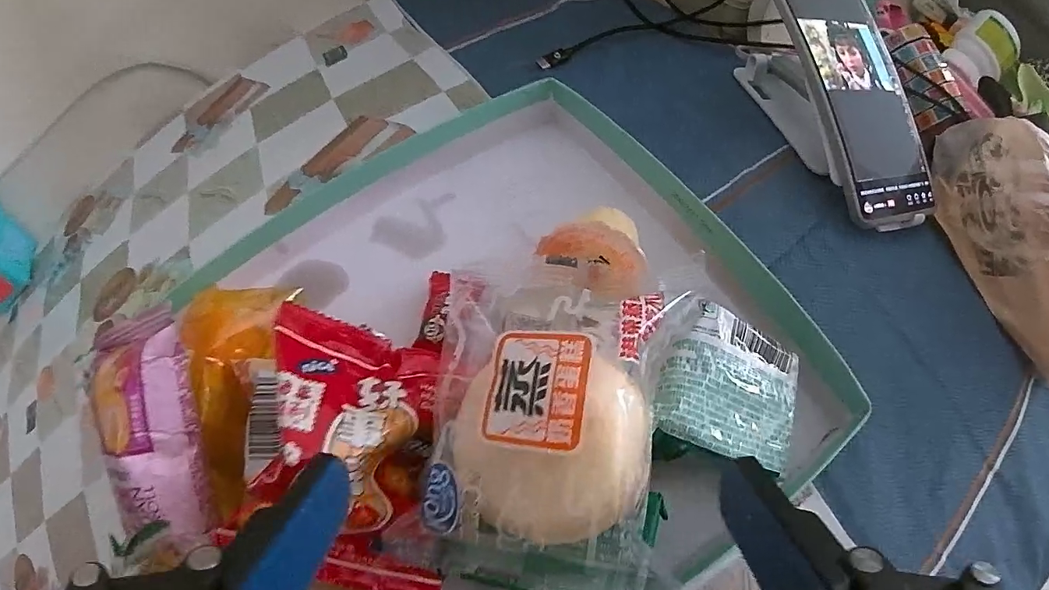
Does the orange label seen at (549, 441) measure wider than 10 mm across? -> Yes
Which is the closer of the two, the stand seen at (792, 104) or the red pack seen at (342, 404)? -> The red pack
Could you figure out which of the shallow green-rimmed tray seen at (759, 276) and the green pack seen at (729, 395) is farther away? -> The shallow green-rimmed tray
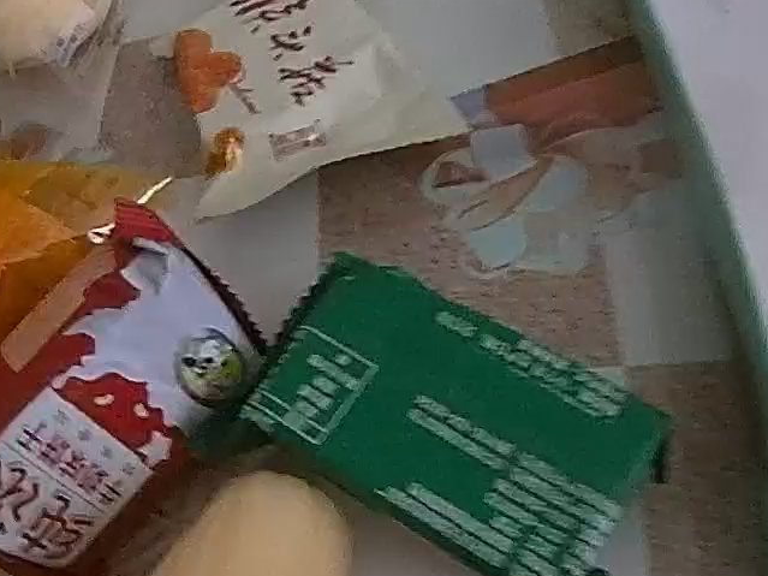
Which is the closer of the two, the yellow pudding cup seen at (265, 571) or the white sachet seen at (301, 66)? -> The yellow pudding cup
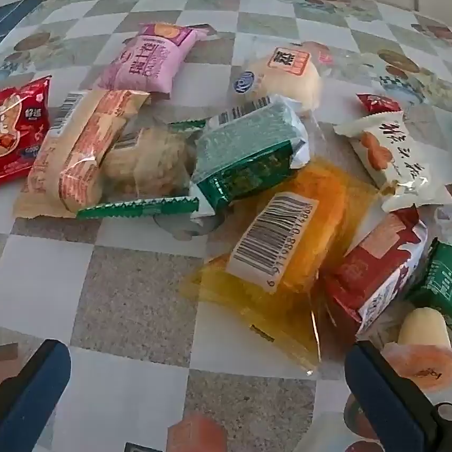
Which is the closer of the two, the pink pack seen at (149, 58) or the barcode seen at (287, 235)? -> The barcode
